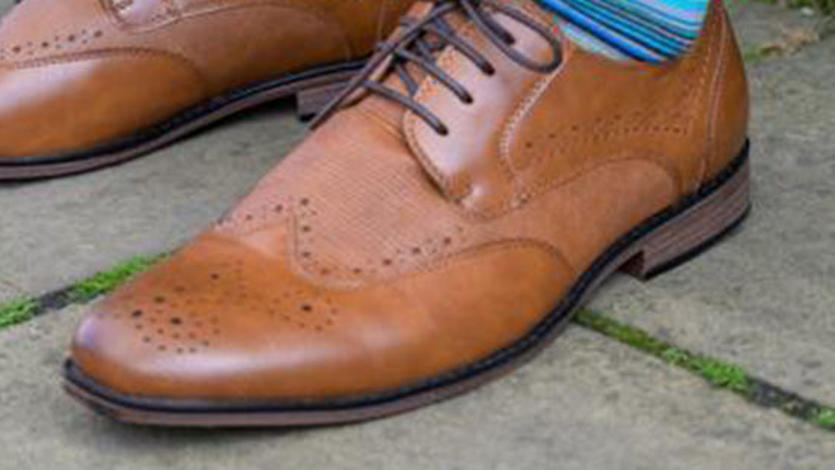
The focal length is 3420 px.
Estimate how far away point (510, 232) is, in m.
1.250
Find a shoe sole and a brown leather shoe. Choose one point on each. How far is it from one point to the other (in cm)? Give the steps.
Shoe sole: at (624, 253), depth ~ 128.5 cm
Brown leather shoe: at (428, 225), depth ~ 124.0 cm
Gap in the image plane ~ 7.7 cm
Depth gap = 128.5 - 124.0 = 4.5 cm
Straight-line distance = sqrt(gap in the image plane**2 + depth gap**2) = sqrt(7.7**2 + 4.5**2) = 8.9 cm
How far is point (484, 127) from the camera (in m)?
1.259
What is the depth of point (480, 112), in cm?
126.1
